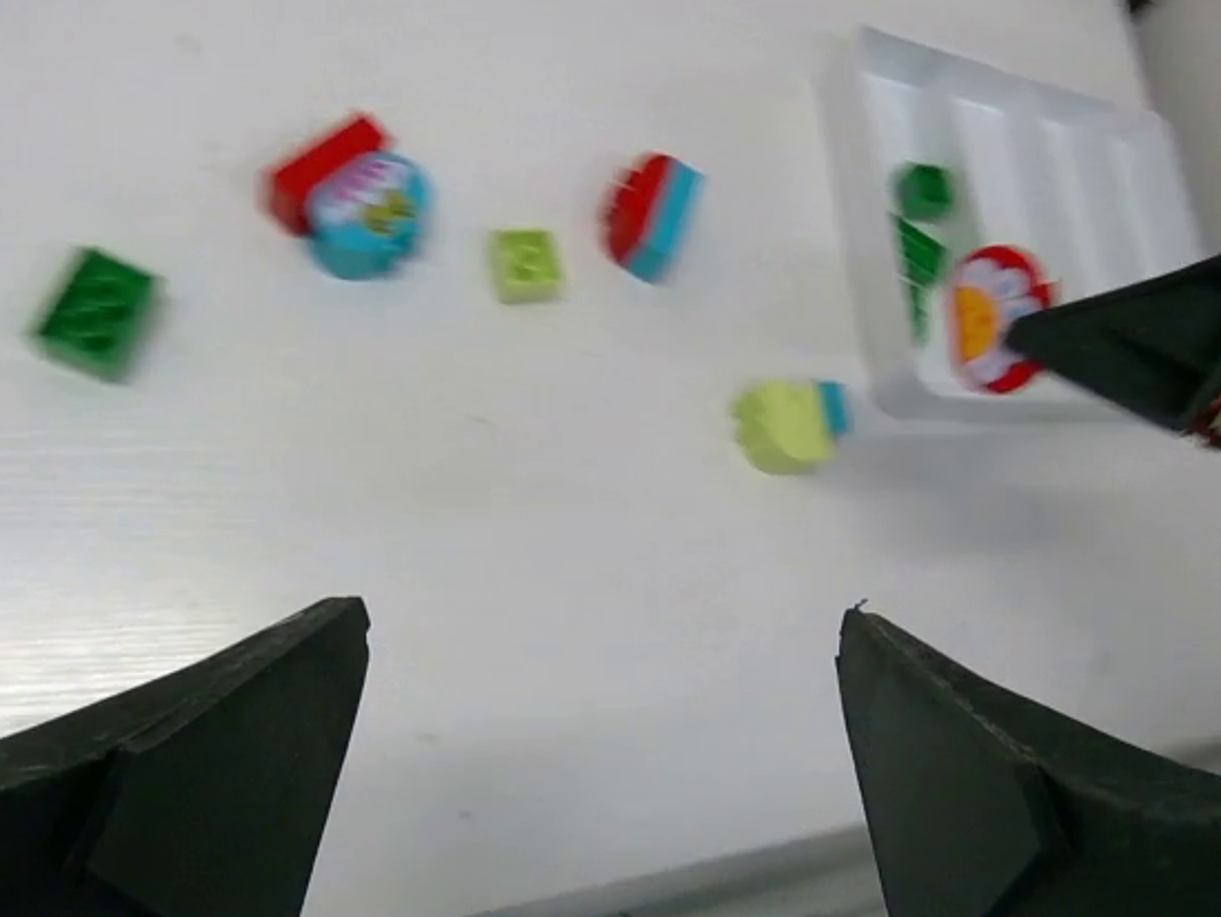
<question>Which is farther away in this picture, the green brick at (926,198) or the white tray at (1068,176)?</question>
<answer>The white tray.</answer>
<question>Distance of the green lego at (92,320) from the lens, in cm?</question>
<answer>36.7 centimetres.</answer>
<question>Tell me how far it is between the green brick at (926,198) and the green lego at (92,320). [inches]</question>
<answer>20.3 inches.</answer>
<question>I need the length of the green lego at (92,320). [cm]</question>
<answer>4.9 centimetres.</answer>
